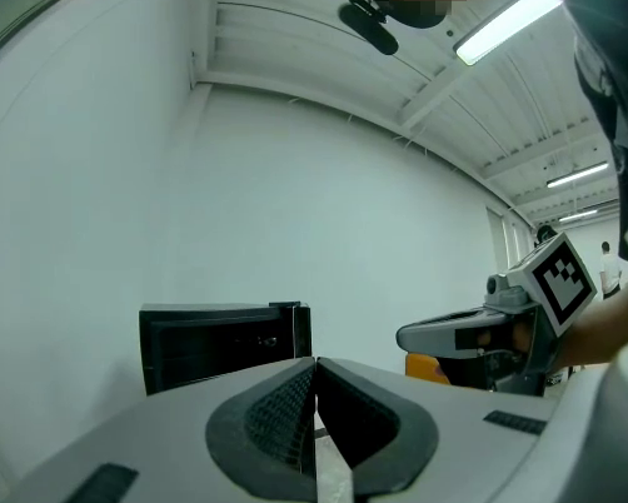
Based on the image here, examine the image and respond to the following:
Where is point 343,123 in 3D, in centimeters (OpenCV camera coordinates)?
(28.8, -126.3, 166.0)

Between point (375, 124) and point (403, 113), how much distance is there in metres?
0.324

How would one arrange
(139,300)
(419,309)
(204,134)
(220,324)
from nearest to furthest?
(220,324) → (139,300) → (204,134) → (419,309)

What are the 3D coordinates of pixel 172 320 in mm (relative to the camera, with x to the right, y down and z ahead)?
(-291, 139, 316)

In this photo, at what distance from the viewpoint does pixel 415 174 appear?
6.148ft

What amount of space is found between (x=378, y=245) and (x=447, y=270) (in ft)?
3.123

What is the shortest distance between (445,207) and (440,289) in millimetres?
1000

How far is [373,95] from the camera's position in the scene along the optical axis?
157.5cm

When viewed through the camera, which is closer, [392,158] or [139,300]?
[139,300]

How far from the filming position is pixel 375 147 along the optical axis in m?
1.739

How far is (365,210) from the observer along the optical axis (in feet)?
4.994

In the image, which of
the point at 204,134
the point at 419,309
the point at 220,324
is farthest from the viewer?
the point at 419,309

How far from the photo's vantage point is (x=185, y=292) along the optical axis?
3.059 feet

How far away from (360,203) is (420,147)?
1.431m

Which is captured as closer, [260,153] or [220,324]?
[220,324]

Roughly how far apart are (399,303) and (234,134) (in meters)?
1.880

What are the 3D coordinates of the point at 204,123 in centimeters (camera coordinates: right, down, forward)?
(-82.6, -99.2, 117.5)

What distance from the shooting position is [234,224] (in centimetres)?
113.2

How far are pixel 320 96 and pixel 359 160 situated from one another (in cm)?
69.0

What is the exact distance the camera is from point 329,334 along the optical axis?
122.2cm

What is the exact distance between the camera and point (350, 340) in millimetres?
1265

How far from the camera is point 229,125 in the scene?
1249mm
